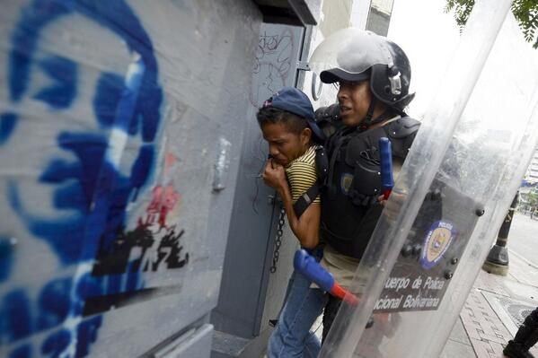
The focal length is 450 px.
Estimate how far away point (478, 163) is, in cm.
129.8
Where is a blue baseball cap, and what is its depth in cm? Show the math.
Position in the image: (295, 107)
Opposite edges: (277, 91), (324, 135)
Apparent size = sqrt((324 - 277)^2 + (135 - 91)^2) = 64 px
Physical size: about 22.4 cm
Distance = focal length * physical size / apparent size = 450 * 22.4 / 64 = 157.5 cm
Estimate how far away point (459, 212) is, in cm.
128.5
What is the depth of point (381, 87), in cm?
146.8
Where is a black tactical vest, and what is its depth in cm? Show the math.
Position in the image: (358, 183)
Opposite edges: (335, 248), (378, 127)
Apparent size = sqrt((378 - 335)^2 + (248 - 127)^2) = 128 px
Physical size: about 40.5 cm
Distance = focal length * physical size / apparent size = 450 * 40.5 / 128 = 142.4 cm
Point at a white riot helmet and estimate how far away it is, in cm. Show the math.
Position in the image: (366, 65)
Opposite edges: (320, 44), (414, 94)
Apparent size = sqrt((414 - 320)^2 + (94 - 44)^2) = 106 px
Physical size: about 35.8 cm
Distance = focal length * physical size / apparent size = 450 * 35.8 / 106 = 152.0 cm
